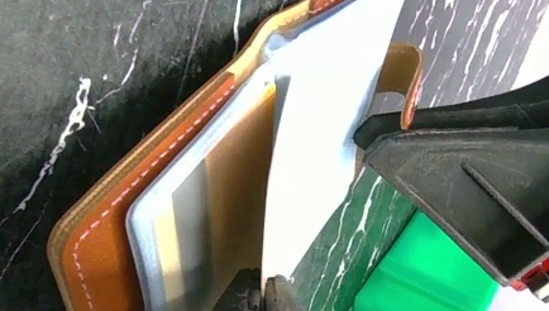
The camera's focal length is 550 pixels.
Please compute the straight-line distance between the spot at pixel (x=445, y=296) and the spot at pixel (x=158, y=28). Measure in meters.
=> 0.302 meters.
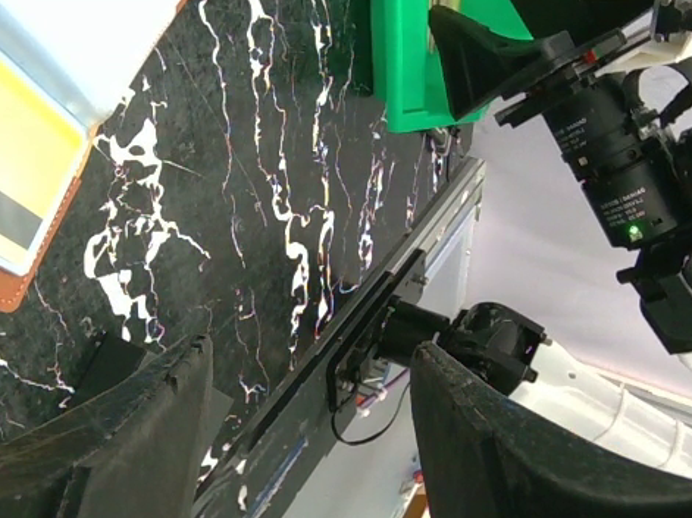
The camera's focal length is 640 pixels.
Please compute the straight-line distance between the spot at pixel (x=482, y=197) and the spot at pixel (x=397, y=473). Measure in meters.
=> 0.412 meters.
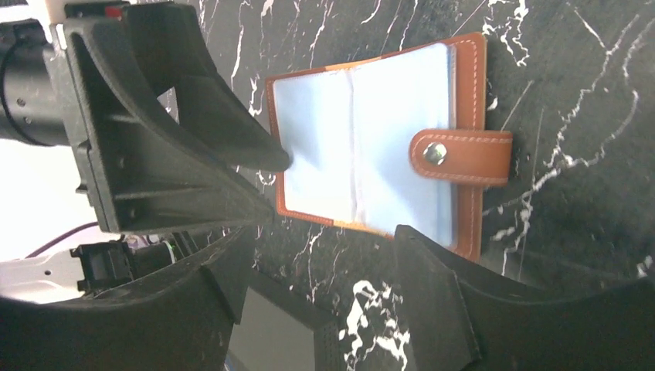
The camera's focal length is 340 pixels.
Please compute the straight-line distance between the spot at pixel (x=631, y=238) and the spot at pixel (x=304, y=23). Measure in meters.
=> 0.216 meters.
